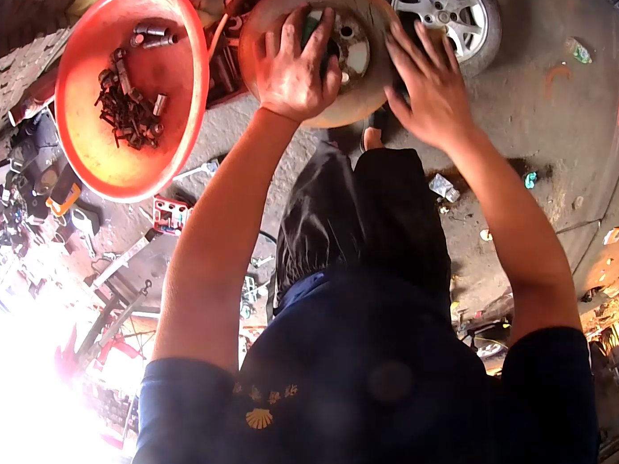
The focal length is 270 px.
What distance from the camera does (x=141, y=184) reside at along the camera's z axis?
1.343 ft

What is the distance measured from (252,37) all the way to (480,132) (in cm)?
34.7

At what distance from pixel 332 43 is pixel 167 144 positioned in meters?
0.339

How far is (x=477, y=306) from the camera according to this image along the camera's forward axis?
205.7 cm

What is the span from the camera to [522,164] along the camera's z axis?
114.4cm

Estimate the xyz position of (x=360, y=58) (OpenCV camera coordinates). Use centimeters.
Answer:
(6.4, -24.1, 31.7)

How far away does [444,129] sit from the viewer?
12.30 inches

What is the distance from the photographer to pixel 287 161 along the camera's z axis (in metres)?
1.311

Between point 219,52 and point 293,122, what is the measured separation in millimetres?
228

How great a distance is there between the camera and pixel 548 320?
0.715 ft

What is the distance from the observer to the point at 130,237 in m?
1.795

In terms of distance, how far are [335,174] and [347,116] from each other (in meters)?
0.363

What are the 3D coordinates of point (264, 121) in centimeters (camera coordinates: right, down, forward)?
(-6.3, -14.9, 34.7)

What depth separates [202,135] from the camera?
4.086ft

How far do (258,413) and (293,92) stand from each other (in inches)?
14.21

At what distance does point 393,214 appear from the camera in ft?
1.991

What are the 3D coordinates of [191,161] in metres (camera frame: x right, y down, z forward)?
(-0.654, -0.383, 1.365)
